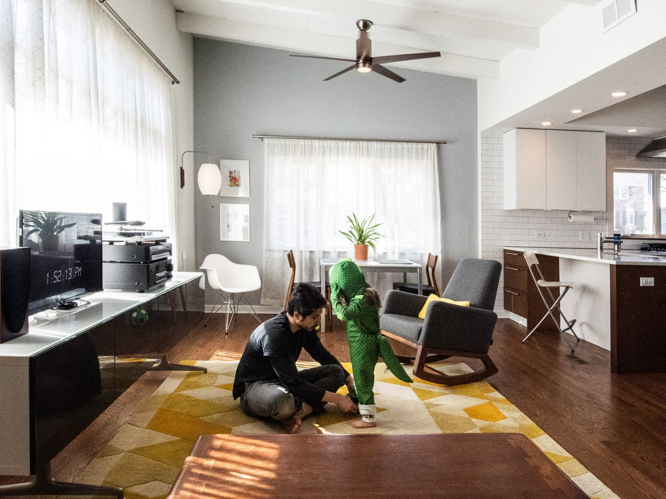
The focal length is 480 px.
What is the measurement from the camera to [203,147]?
604cm

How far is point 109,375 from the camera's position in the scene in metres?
2.16

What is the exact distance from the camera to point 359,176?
239 inches

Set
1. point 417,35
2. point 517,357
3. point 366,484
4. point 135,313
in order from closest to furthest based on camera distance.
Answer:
1. point 366,484
2. point 135,313
3. point 517,357
4. point 417,35

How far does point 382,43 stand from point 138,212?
3333 mm

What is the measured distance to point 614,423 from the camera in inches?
108

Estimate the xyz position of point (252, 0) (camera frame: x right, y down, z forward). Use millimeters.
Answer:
(-768, -2378, 4626)

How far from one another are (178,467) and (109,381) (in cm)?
49

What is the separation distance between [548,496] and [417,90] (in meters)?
5.59

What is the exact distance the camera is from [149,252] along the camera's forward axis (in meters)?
3.10

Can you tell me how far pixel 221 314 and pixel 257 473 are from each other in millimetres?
4725

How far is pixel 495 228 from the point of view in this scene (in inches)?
244

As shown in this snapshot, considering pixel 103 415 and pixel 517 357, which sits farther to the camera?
pixel 517 357

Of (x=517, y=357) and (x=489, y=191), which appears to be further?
(x=489, y=191)

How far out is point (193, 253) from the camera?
5.95 meters

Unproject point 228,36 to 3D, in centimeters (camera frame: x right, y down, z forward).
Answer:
(-122, -248, 564)

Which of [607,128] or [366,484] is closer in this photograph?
[366,484]

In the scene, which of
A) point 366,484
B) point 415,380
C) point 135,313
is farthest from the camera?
point 415,380

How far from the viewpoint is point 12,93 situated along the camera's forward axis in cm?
236

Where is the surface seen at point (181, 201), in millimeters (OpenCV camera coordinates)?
(-1727, -544, 5542)

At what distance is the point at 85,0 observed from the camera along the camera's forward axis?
316cm

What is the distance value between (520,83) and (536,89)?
41 centimetres

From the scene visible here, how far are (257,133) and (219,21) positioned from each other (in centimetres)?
133
